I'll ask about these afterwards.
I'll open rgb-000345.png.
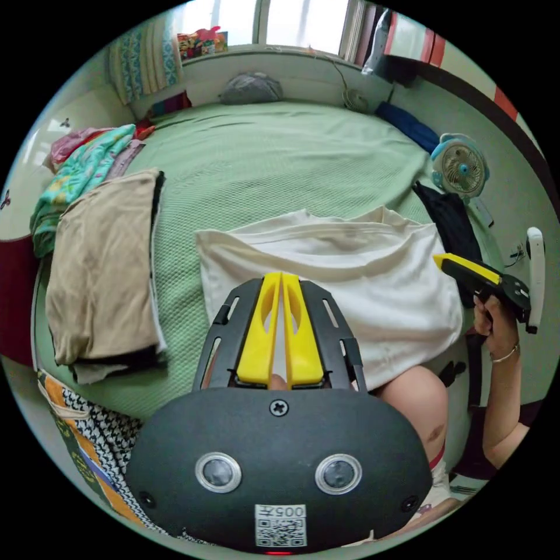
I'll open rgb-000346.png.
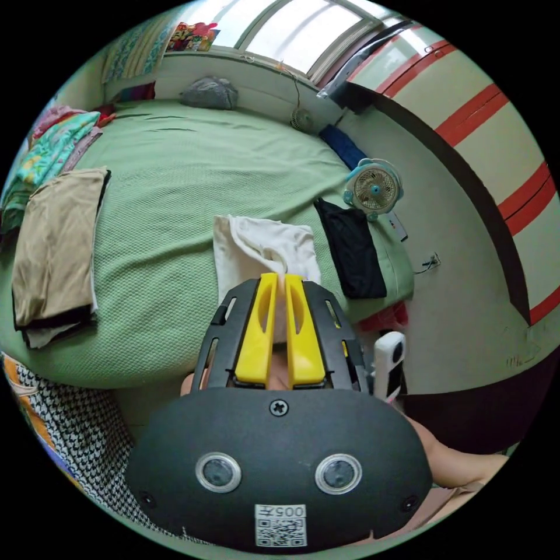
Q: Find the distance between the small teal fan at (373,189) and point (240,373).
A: 35.9 inches
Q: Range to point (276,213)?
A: 17.4 inches
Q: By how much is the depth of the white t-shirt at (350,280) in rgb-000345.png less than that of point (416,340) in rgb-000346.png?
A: 29.4 inches
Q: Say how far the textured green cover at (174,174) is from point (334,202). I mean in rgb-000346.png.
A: 24.9 inches
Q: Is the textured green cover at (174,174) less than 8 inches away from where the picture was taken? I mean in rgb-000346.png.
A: No
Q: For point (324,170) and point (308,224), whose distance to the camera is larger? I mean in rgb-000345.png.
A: Point (324,170)
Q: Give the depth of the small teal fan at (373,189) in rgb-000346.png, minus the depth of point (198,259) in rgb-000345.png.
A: 16.7 inches
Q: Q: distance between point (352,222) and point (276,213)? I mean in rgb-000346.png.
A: 13.7 inches
